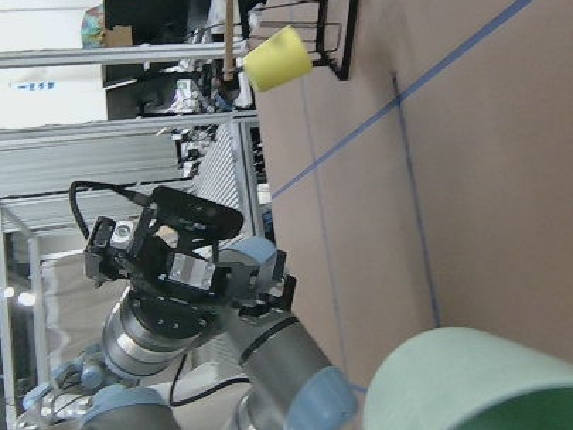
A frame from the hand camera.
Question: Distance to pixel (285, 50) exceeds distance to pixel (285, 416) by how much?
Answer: 29.3 centimetres

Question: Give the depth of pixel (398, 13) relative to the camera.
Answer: 80.0 centimetres

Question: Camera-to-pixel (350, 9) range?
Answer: 92.9 centimetres

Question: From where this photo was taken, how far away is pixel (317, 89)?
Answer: 114.5 centimetres

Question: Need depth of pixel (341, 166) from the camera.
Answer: 107.3 centimetres

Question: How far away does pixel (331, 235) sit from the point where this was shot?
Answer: 117.0 centimetres

